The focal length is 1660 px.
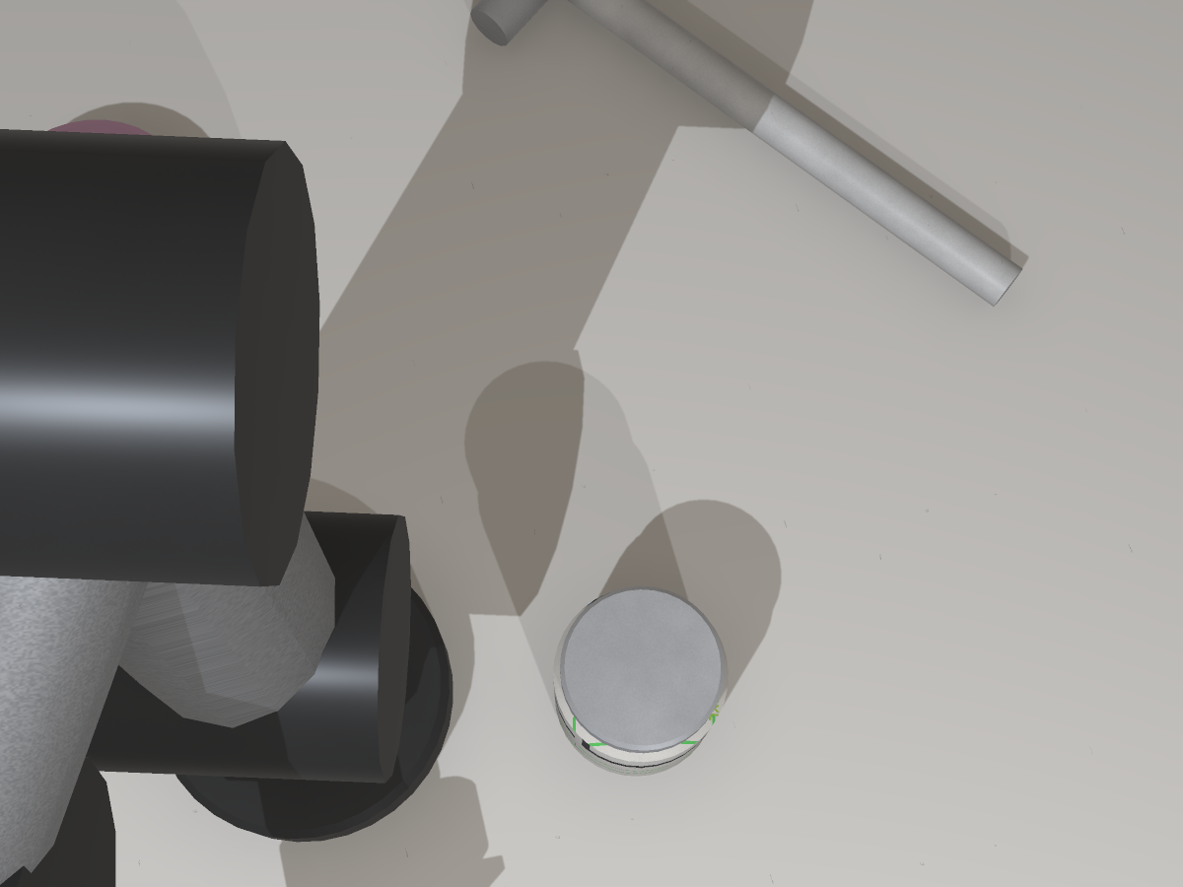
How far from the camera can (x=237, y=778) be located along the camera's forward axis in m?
0.79

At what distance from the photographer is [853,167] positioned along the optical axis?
889mm

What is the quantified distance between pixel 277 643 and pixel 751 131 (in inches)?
18.31

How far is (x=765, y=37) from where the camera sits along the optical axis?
939mm

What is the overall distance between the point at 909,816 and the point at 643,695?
0.17 meters

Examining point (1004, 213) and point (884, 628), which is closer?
point (884, 628)

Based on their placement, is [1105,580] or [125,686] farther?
[1105,580]

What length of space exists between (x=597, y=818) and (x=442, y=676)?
0.345 feet

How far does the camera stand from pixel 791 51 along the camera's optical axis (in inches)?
36.89

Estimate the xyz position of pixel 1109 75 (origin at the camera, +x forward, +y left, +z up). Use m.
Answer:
(0.935, -0.292, 0.207)

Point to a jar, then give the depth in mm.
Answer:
(639, 680), 739 mm

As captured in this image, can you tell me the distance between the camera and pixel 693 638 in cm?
74.5

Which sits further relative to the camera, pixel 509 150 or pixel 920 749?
pixel 509 150

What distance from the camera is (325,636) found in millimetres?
615

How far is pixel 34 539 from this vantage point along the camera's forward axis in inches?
14.64

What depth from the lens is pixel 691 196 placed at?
91.1cm

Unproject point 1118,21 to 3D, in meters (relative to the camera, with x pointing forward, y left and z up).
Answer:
(0.945, -0.300, 0.240)

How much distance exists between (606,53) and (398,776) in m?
0.42
